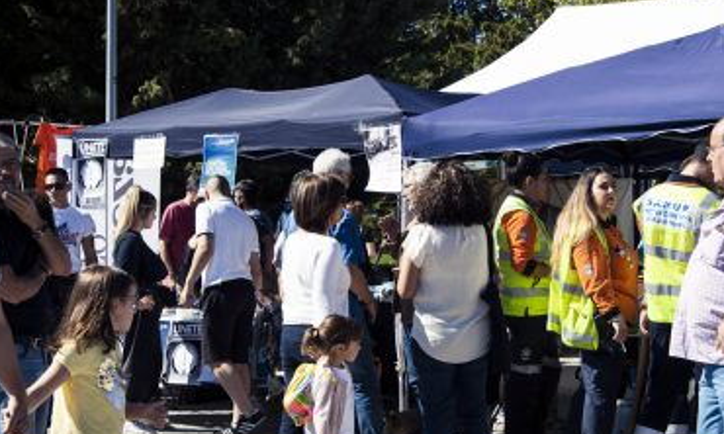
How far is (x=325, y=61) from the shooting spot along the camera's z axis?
29097 mm

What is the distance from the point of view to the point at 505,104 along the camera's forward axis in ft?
31.7

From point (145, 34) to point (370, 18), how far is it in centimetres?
491

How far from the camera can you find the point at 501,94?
32.6ft

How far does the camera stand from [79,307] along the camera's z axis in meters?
5.00

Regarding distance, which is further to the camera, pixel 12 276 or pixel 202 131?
pixel 202 131

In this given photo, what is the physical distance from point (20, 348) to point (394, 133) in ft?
16.0

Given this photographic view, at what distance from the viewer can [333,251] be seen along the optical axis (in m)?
6.93

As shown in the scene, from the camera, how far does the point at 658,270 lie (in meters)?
7.11

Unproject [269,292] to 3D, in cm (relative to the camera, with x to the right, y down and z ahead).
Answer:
(-80, 65, 1154)

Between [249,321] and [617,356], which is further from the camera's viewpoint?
[249,321]

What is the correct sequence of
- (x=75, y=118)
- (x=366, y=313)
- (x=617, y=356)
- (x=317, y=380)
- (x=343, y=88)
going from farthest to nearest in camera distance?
(x=75, y=118), (x=343, y=88), (x=366, y=313), (x=617, y=356), (x=317, y=380)

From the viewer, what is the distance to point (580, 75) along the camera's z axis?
986 centimetres

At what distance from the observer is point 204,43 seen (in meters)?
27.2

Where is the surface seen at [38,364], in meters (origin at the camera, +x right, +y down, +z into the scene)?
(-1.35, 0.62, 5.66)

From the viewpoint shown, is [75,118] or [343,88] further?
[75,118]

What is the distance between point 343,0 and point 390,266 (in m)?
15.5

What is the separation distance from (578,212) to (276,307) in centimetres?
429

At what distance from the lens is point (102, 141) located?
13.5m

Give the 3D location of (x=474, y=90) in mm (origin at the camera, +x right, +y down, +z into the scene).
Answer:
(1236, -1386, 14643)

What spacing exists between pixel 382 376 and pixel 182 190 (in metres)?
18.0

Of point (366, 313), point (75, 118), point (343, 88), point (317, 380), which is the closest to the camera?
point (317, 380)

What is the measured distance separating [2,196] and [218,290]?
15.3 feet
